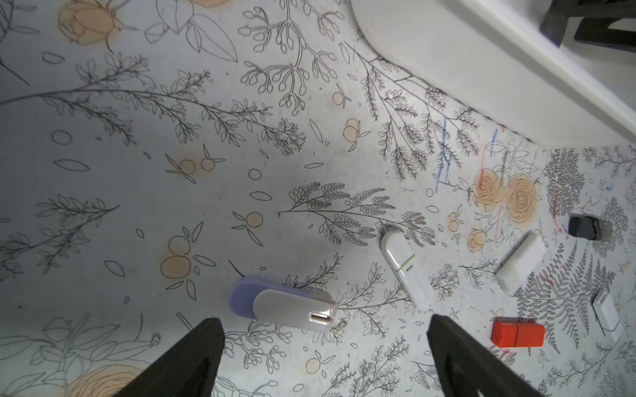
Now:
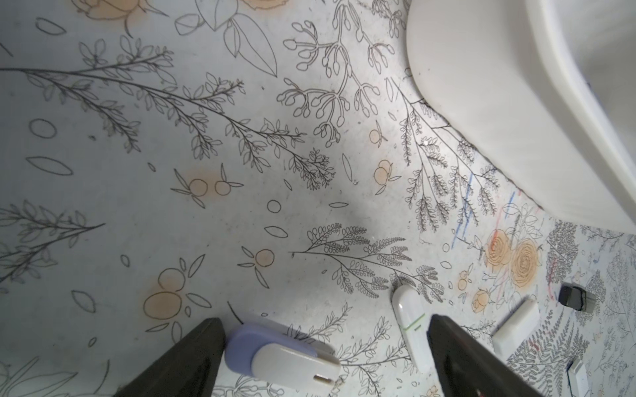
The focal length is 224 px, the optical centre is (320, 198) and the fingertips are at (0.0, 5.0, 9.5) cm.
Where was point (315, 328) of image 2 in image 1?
[311, 278]
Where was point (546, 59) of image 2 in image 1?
out of view
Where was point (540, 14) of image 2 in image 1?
out of view
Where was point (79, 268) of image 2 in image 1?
[106, 242]
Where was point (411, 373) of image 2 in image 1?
[413, 313]
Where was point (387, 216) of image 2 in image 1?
[363, 169]
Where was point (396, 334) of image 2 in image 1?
[391, 278]
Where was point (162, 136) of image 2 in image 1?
[151, 129]
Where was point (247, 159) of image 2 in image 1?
[225, 137]
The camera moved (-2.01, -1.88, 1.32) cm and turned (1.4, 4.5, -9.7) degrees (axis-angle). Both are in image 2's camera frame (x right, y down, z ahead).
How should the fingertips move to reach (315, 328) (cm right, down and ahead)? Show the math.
Match in image 1: (311, 278)
Lens distortion: small
With the camera's turn undone = (311, 278) rotated by (-1.4, -4.5, 9.7) degrees = (279, 281)
Parallax in y = 281 - 328 = -47 px
Pixels from centre = 281 - 198 = 83 px
Depth = (focal length * move down - pixels from centre * move ahead) / parallax = (224 * (-1.88) - 83 * 1.32) / (-47) = (-421.12 - 109.56) / (-47) = -530.68 / (-47) = 11.3 cm
Right of the camera ~ -0.3 cm
Down from the camera ~ 6.2 cm
Offset = (right, down, depth) - fingertips = (-0.3, 6.2, 11.3) - (0.0, 5.0, 9.5) = (-0.3, 1.2, 1.8) cm
Between the fingers? no
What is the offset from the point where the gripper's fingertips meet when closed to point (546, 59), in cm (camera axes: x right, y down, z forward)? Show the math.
Match in image 1: out of view, so can't triangulate
Depth ~ 8.1 cm
Right of the camera ~ 8.2 cm
Down from the camera ~ -4.7 cm
Offset = (right, down, depth) - fingertips = (8.2, -4.7, 8.1) - (0.0, 5.0, 9.5) = (8.2, -9.7, -1.4) cm
Between the fingers? no
